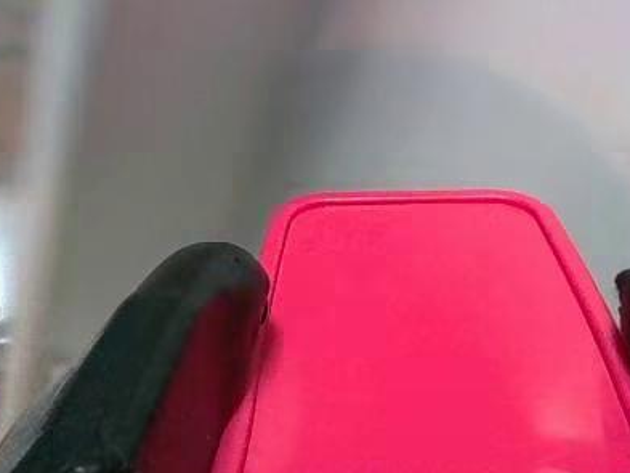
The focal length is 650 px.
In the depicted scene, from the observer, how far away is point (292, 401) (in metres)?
0.089

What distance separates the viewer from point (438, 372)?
0.092m

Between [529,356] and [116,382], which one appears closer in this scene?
[116,382]

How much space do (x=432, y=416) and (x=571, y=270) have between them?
3.9 centimetres

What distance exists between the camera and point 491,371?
0.091 meters

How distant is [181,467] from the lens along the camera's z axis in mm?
71

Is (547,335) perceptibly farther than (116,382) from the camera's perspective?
Yes

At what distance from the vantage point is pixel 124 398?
63mm

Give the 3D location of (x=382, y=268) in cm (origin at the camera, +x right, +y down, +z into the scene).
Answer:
(1.2, 0.5, 11.1)

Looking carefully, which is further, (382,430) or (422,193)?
(422,193)

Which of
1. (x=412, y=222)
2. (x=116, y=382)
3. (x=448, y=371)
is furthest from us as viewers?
(x=412, y=222)

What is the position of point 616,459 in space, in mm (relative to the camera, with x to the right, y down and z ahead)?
(37, 27, 76)

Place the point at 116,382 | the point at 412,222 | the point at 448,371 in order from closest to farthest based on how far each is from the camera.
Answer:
the point at 116,382, the point at 448,371, the point at 412,222

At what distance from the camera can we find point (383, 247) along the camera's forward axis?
0.115 meters

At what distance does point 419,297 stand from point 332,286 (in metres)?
0.014

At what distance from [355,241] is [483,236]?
2.3cm

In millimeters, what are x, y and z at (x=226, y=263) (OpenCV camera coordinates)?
(-12, 4, 89)

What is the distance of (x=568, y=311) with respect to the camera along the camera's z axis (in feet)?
0.323

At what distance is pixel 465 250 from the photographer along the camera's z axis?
113 mm

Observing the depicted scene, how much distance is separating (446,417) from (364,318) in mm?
22

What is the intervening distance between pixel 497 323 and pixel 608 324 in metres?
0.017

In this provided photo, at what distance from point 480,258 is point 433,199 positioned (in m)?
0.019

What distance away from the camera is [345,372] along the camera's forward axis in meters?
0.093
